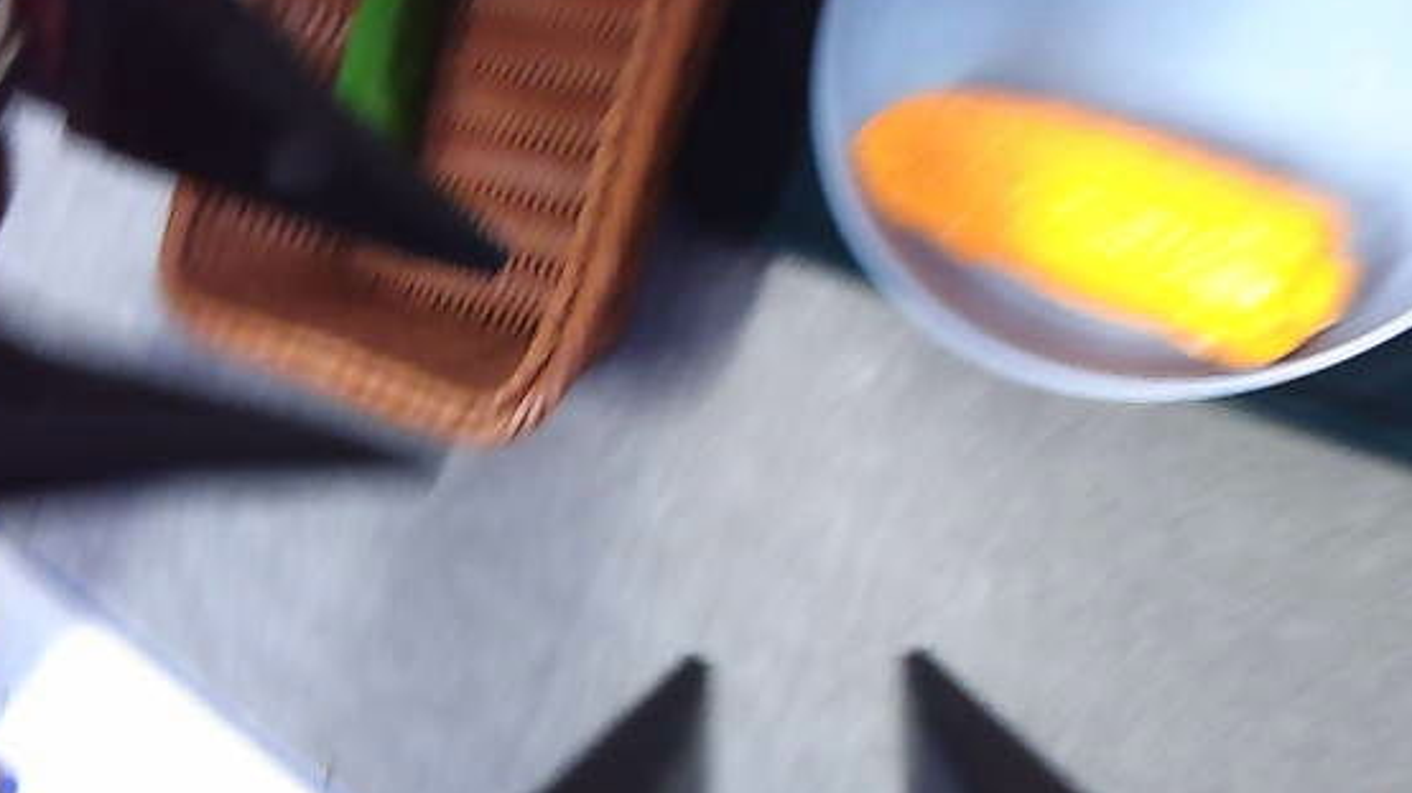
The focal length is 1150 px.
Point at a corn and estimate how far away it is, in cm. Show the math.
Pixel: (1168, 238)
Edge pixels: (867, 127), (1347, 307)
Size in pixels = √((1347 − 867)² + (307 − 127)²) = 513 px
Real size ≈ 13.2 cm
Distance = focal length × real size / size in pixels = 1150 × 13.2 / 513 = 29.6 cm
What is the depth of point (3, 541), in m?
0.533
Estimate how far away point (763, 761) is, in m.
0.346
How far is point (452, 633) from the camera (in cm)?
40.8
